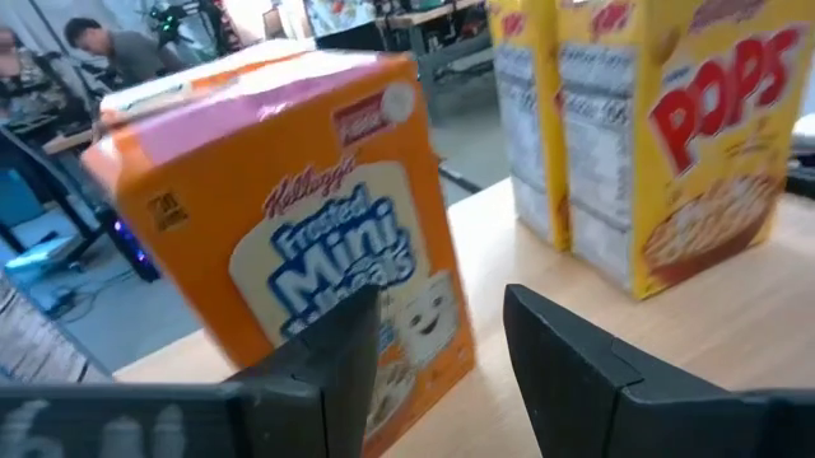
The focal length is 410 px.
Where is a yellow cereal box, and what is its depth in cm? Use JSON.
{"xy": [683, 70], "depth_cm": 12.9}
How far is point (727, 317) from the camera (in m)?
0.154
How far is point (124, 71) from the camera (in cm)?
238.7
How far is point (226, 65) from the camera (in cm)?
13.1
